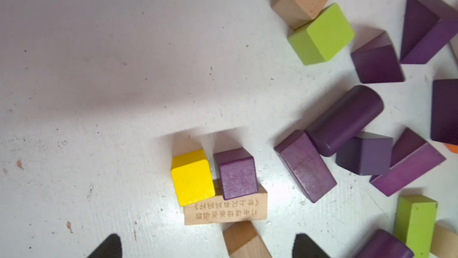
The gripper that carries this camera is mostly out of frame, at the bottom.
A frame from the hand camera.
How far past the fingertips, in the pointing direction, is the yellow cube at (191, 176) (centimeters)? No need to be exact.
Around 7 centimeters forward.
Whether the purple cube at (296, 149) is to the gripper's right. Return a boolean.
true
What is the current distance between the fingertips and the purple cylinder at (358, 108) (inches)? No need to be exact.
6 inches.
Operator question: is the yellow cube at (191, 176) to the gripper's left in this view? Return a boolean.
true
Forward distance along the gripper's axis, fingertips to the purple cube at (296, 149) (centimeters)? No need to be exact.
Approximately 10 centimeters.
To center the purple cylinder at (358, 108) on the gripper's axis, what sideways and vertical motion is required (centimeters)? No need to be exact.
The gripper should go 12 centimeters right and 2 centimeters up.
